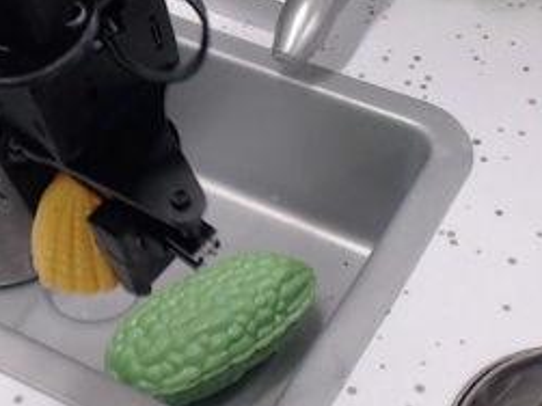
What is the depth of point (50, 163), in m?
0.413
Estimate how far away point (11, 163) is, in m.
0.397
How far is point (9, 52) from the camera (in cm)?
31.8
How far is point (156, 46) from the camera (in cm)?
35.5
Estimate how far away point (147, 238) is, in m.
0.364
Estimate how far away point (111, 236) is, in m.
0.363
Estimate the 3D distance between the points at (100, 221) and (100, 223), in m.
0.001
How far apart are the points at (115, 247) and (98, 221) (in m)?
0.011
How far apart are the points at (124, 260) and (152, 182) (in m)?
0.037
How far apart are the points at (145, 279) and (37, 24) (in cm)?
10.3
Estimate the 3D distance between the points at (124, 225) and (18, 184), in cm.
6.1
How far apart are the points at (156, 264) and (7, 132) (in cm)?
6.0
